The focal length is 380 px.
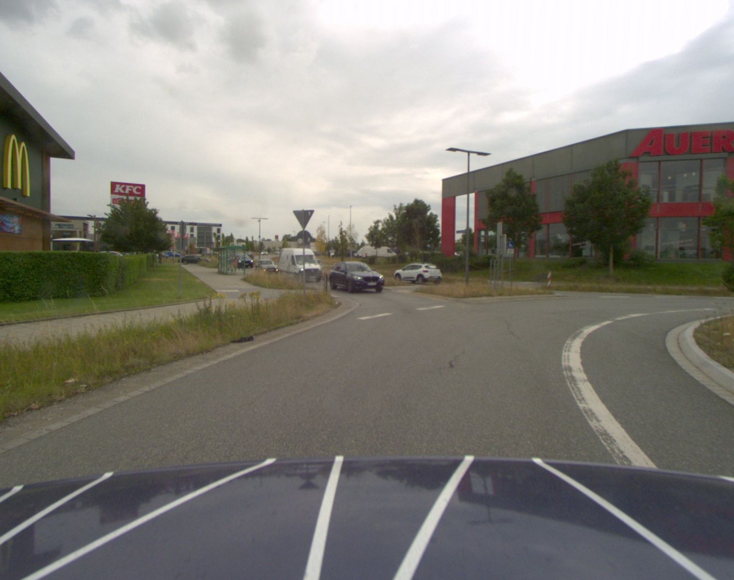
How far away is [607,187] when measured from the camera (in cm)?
2687

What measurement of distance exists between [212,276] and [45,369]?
89.1 ft

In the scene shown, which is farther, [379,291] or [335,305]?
[379,291]

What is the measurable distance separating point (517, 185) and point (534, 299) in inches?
756

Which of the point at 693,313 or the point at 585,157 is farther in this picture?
the point at 585,157

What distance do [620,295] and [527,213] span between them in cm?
1359

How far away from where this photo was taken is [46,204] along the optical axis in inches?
959

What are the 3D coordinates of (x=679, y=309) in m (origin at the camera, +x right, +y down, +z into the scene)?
(10.49, 0.61, 13.92)

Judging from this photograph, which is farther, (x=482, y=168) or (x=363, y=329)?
(x=482, y=168)

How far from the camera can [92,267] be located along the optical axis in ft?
44.3

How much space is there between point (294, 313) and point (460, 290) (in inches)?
314

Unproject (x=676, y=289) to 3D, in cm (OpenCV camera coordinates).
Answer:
(1608, -11, 2148)

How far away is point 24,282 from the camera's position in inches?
456

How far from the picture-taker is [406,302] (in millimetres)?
15784

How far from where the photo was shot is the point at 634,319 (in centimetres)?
1123

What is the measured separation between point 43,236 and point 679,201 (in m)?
47.0

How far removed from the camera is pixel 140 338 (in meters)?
7.49

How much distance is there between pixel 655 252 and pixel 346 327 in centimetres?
3515

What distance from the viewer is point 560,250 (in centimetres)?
4103

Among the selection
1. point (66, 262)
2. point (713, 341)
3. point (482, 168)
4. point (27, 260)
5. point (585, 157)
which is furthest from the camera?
point (482, 168)

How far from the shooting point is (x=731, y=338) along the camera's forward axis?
669 cm

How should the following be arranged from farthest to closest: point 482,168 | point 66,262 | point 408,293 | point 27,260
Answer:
point 482,168 → point 408,293 → point 66,262 → point 27,260

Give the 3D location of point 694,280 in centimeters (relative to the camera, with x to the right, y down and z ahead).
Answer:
(2074, -72, 2620)
